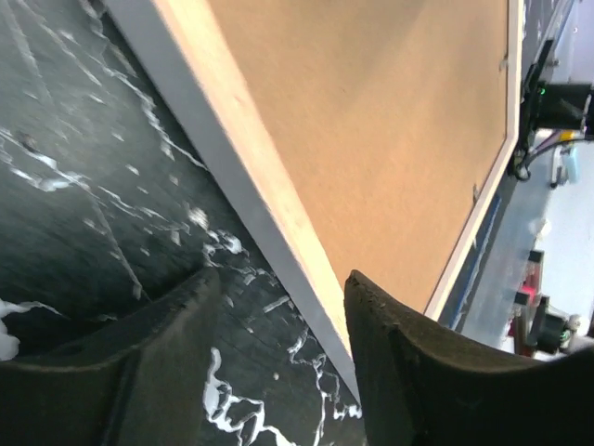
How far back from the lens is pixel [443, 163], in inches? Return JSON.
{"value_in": 12.1}
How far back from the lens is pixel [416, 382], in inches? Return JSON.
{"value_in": 2.6}
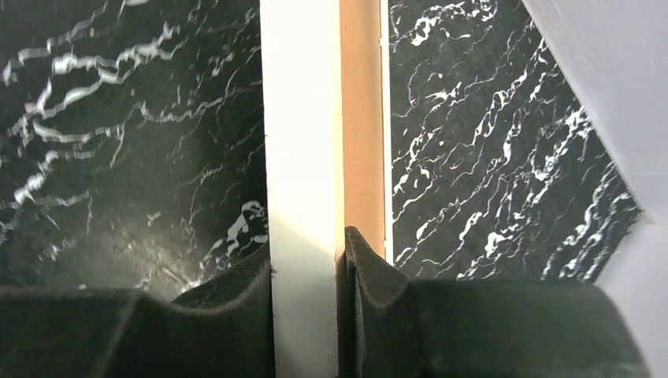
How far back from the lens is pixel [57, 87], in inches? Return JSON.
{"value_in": 12.1}
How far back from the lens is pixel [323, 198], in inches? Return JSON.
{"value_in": 3.9}
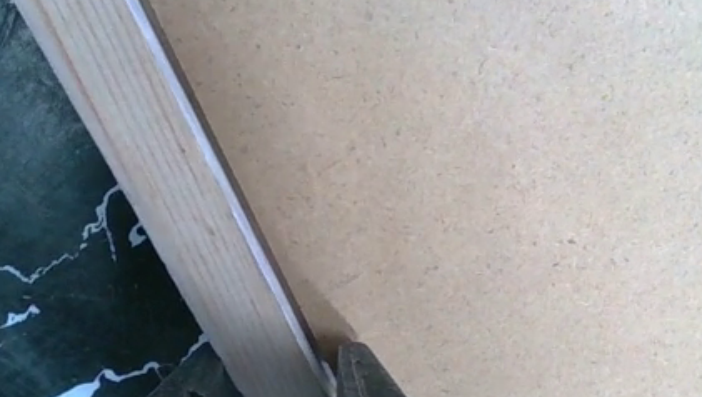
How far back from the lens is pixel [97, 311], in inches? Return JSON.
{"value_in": 5.7}
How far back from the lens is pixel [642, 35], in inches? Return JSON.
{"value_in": 5.4}
